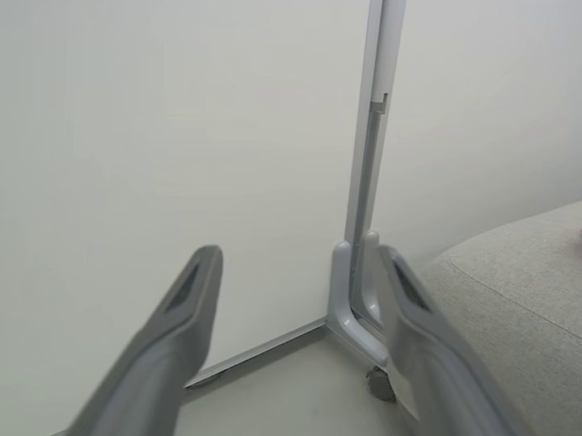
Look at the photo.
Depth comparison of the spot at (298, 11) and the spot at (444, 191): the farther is the spot at (444, 191).
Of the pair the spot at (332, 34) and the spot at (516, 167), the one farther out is the spot at (516, 167).
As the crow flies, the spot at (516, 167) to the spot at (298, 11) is 772 mm.
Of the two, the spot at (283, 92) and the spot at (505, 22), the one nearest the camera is the spot at (283, 92).
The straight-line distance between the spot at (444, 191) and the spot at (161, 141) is 626 mm.
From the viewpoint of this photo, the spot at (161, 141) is 480 mm away.
